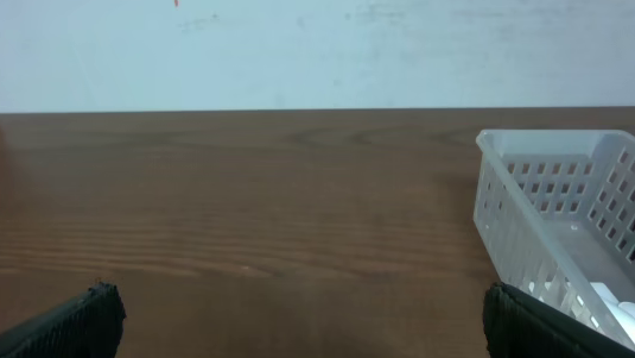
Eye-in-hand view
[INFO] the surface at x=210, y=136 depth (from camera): 53.7 centimeters
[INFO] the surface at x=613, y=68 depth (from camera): 57.2 centimeters
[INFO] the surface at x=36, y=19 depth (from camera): 52.5 centimeters
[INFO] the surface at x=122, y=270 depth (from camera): 32.6 centimeters
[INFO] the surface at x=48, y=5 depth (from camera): 51.4 centimeters
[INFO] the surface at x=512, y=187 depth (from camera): 27.8 centimeters
